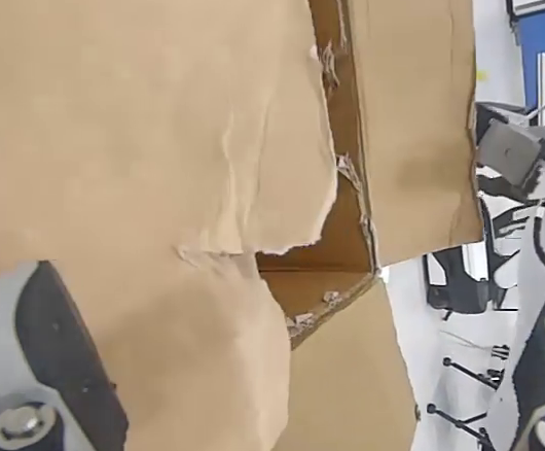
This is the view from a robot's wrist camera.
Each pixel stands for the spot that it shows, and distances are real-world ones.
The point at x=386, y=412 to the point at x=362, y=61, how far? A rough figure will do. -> approximately 10 inches
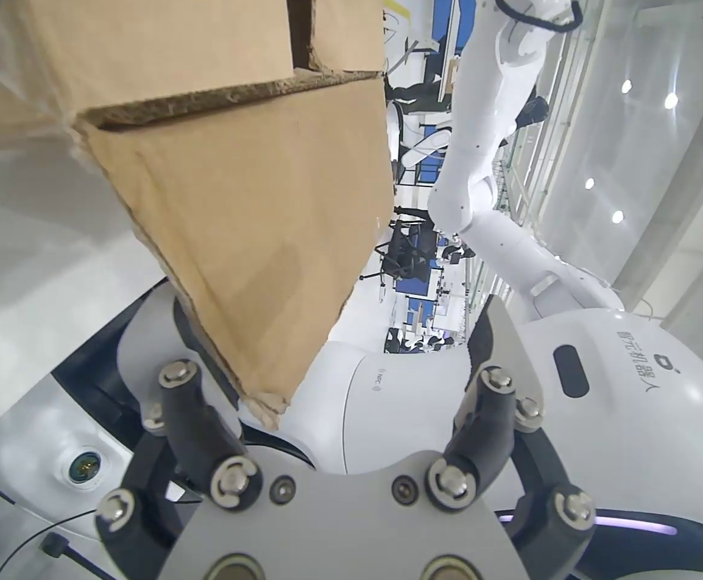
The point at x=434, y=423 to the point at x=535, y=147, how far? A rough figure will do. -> approximately 276 inches
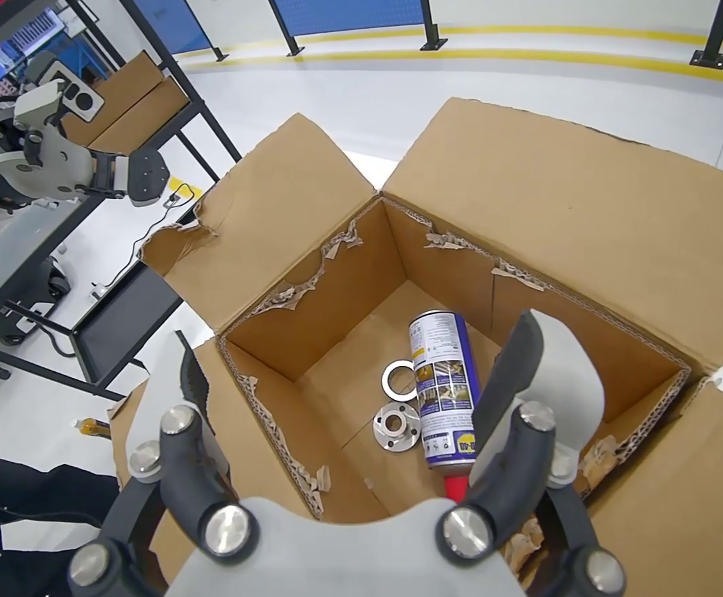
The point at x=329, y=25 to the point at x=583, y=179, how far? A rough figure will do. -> approximately 113 inches
